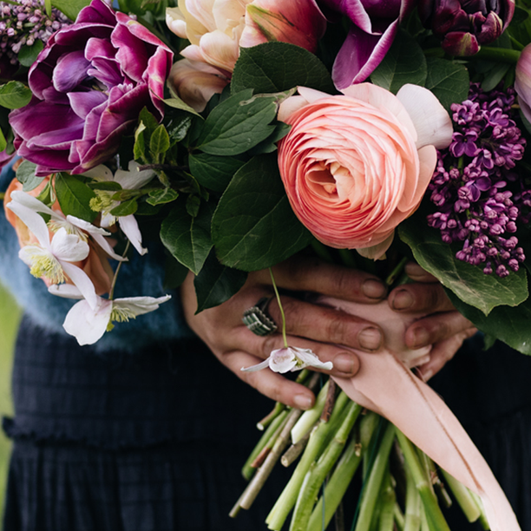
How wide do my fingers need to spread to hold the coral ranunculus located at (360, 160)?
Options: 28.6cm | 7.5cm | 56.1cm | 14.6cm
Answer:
7.5cm
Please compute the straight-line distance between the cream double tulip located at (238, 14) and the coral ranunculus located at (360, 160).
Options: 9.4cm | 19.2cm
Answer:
9.4cm
